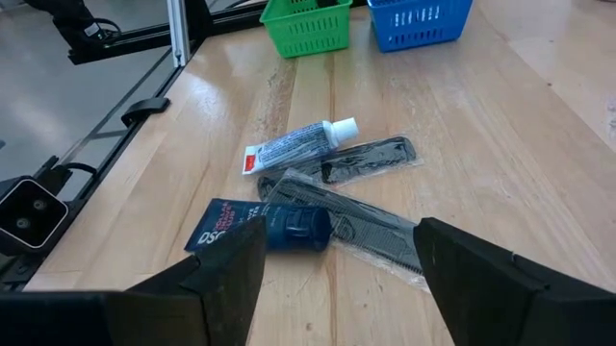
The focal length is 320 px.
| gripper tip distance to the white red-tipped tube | 15.0 cm |
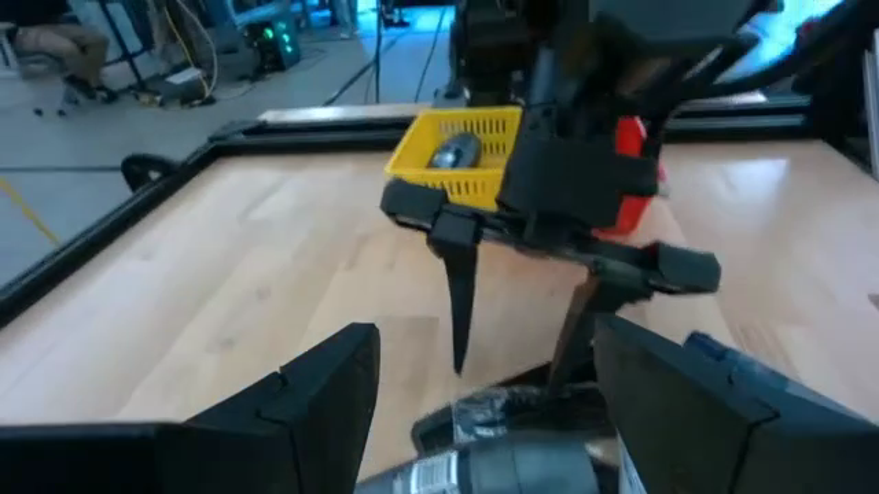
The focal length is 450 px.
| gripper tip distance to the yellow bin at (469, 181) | 27.6 cm |
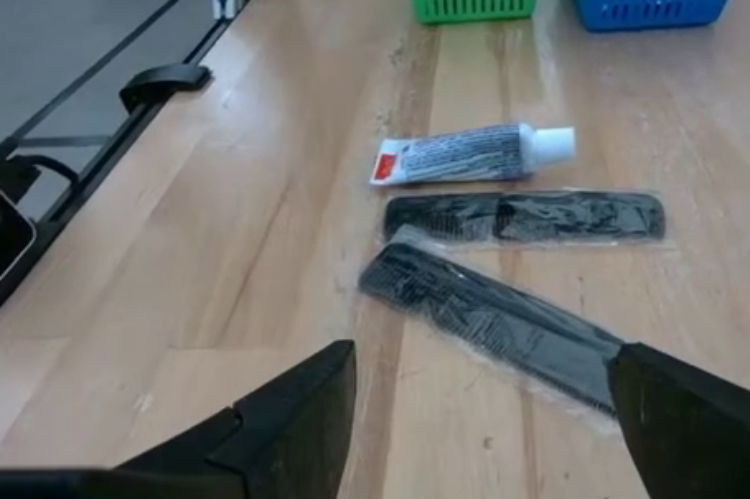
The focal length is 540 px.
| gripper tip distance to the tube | 16.2 cm |
